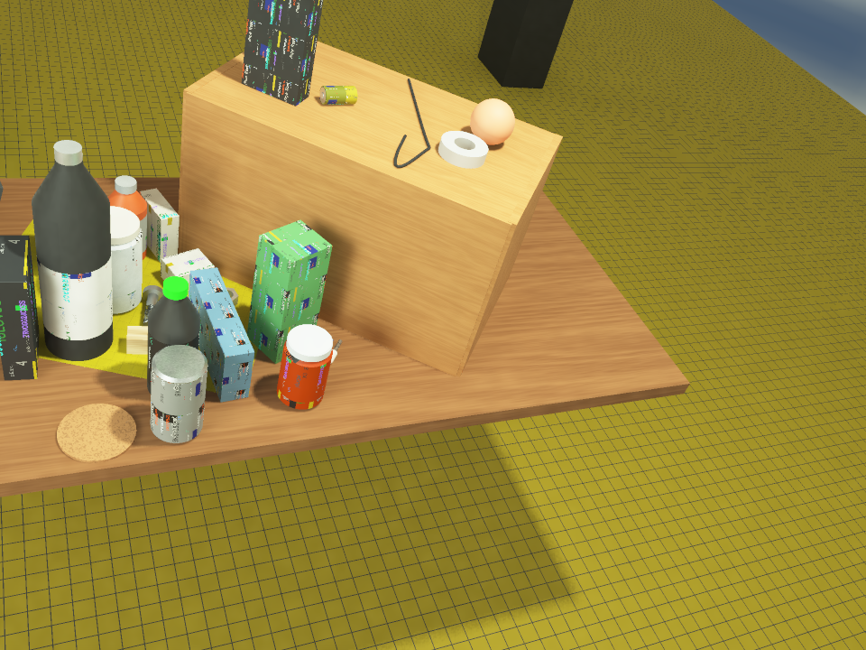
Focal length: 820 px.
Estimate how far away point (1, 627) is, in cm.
165.8
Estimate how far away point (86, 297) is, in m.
1.057
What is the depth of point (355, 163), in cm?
111.5
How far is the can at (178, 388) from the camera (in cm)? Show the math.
Physical size ≈ 13.0 cm
Opposite edges: (176, 443), (180, 345)
Apparent size = √((180 - 176)² + (443 - 345)²) = 98 px
Distance = focal length × physical size / apparent size = 820 × 13.0 / 98 = 108.8 cm
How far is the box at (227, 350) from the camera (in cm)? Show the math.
Physical size ≈ 19.7 cm
Opposite edges: (196, 270), (245, 397)
Apparent size = √((245 - 196)² + (397 - 270)²) = 136 px
Distance = focal length × physical size / apparent size = 820 × 19.7 / 136 = 118.8 cm
